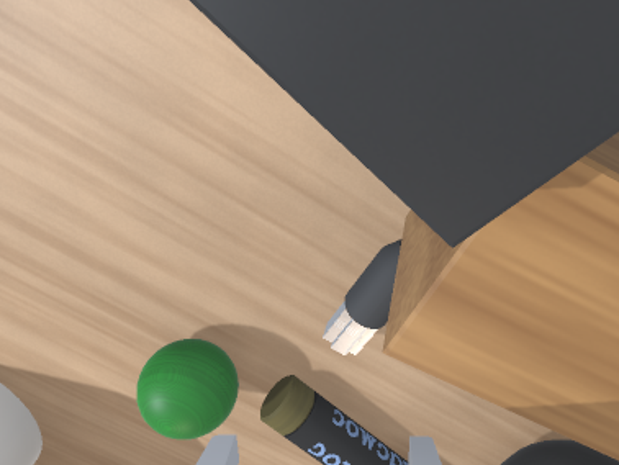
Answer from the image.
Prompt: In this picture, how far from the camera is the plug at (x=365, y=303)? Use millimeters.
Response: 161 millimeters

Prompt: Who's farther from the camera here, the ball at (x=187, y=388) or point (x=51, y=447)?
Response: point (x=51, y=447)

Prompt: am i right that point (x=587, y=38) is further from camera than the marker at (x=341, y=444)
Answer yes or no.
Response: no

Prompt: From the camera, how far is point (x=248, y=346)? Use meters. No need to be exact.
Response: 0.20 meters

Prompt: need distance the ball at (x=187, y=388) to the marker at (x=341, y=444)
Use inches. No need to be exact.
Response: 2 inches

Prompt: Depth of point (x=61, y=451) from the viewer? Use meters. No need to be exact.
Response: 0.26 meters

